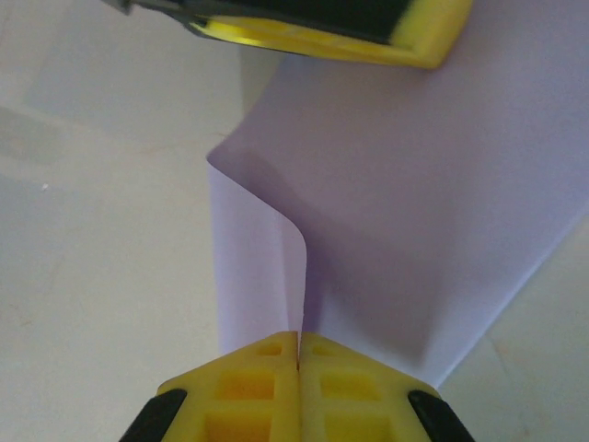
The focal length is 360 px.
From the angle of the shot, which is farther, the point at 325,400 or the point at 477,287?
the point at 477,287

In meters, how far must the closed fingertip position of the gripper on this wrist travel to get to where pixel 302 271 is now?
0.025

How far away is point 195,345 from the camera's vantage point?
0.420ft

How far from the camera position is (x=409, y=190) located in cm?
9.8

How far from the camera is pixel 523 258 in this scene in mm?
82

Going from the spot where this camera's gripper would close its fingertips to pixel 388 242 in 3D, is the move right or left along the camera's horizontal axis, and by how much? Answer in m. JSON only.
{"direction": "right", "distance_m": 0.025}

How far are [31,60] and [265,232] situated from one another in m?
0.235

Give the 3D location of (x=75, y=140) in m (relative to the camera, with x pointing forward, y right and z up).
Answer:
(0.194, -0.118, 0.044)

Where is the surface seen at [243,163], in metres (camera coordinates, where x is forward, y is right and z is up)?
(0.130, -0.018, 0.021)

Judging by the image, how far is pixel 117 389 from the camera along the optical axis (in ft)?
0.476

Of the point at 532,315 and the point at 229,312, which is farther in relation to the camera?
the point at 229,312

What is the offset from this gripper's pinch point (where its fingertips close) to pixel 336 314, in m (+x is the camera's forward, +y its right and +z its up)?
(0.009, 0.011, 0.007)

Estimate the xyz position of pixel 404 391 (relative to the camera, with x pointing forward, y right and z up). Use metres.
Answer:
(0.063, 0.020, -0.030)

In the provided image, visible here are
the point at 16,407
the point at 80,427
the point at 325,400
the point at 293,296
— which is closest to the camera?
the point at 325,400

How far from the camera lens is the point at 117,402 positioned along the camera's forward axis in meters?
0.144

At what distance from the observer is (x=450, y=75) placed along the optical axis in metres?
0.097

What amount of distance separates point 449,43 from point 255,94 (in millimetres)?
67

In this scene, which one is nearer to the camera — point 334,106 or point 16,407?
point 334,106

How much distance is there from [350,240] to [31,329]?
181mm

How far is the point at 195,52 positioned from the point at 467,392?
15.6cm

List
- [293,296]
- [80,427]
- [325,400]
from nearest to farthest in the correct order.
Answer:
1. [325,400]
2. [293,296]
3. [80,427]

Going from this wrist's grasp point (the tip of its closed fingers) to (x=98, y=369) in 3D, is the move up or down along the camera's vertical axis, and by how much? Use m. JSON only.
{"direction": "down", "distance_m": 0.030}

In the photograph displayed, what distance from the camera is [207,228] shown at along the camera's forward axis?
134mm

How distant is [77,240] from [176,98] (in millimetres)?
87

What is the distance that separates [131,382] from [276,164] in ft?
0.339

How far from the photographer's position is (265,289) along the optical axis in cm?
11.6

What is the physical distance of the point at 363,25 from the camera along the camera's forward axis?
0.067 metres
